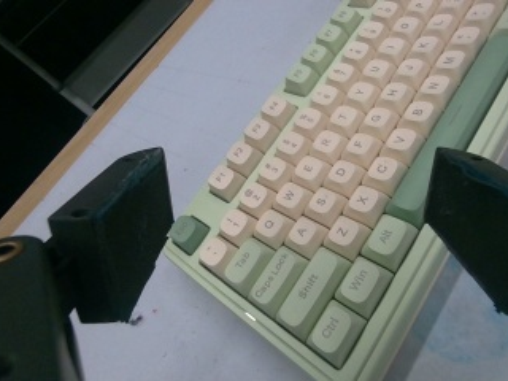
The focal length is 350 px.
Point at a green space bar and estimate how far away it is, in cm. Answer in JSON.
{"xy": [475, 92], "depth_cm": 17.2}
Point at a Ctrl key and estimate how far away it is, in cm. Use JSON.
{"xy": [334, 337], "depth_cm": 14.2}
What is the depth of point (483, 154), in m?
0.163
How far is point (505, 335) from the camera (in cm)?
14.1
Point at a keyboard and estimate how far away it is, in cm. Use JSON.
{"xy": [302, 240], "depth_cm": 17.0}
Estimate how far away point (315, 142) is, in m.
0.197
